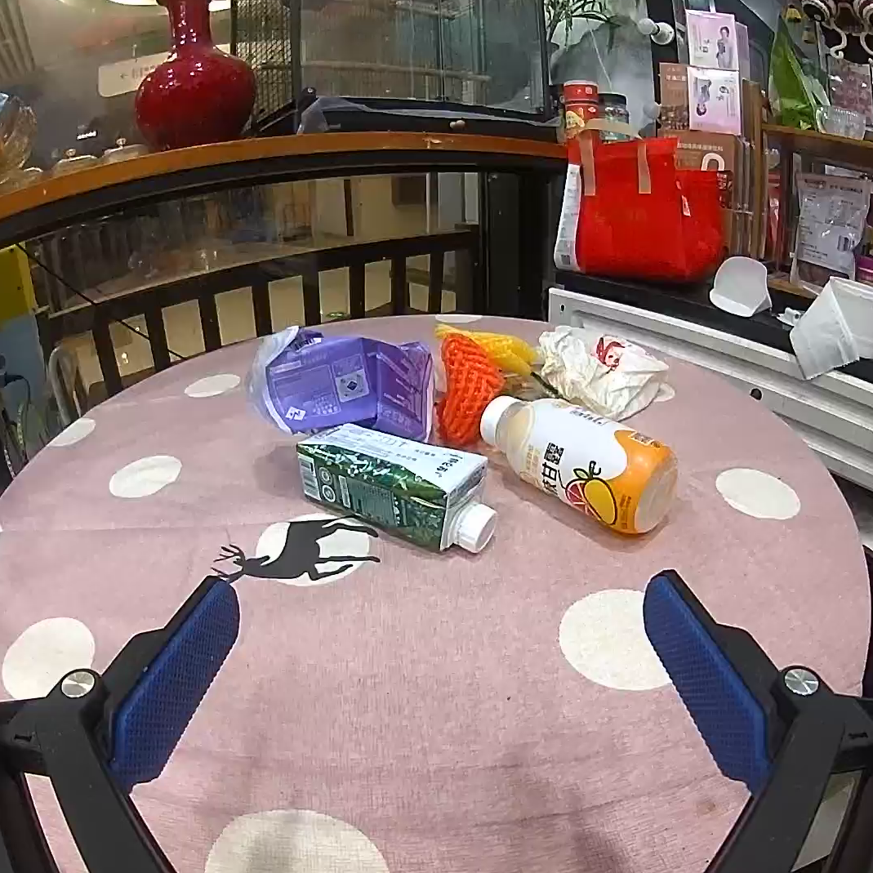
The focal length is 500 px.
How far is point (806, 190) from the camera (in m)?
0.644
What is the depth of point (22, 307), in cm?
89.6
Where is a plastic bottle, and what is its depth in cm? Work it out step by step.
Pixel: (585, 465)
Opposite edges: (560, 499), (596, 415)
Size in the image = sqrt((596 - 560)^2 + (499 - 415)^2) = 91 px
Real size: about 5.6 cm
Distance from the camera = focal length * real size / size in the image = 500 * 5.6 / 91 = 30.8 cm
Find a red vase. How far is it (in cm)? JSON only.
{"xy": [195, 81], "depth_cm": 60.9}
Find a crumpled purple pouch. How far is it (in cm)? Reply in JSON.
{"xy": [336, 387], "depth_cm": 33.6}
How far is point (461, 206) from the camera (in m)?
1.437
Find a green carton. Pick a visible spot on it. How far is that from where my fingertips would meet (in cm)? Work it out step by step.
Where the fingertips would meet: pixel (442, 567), depth: about 13.1 cm
Green carton: pixel (389, 485), depth: about 27.6 cm
Forward = object depth - fingertip depth = 27.6 - 13.1 = 14.5 cm
Right of the fingertips: about -3.0 cm
Down from the fingertips: about -0.8 cm
Distance = sqrt(forward^2 + right^2 + down^2) = sqrt(14.5^2 + (-3.0)^2 + (-0.8)^2) = 14.8 cm
